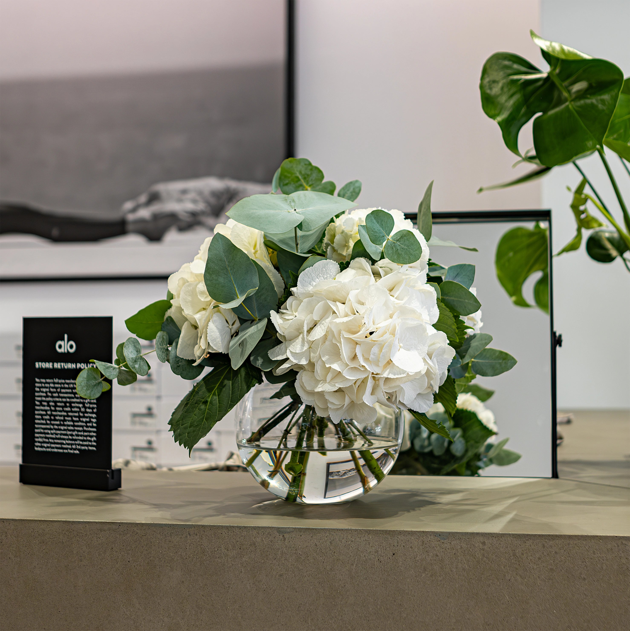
Input: How far into the scene is the black acrylic sign, counting from the camera?
Output: 97.5 centimetres.
Input: Can you tell how far the white hydrangea bloom at x=363, y=337 is from the camera?
Output: 77.1 centimetres.
Input: Give me the range from the camera to the floral arrangement.
Output: 79.1 centimetres.
Input: Tell me the distance from the viewpoint to the spot at x=319, y=300.
Output: 79.5 centimetres.
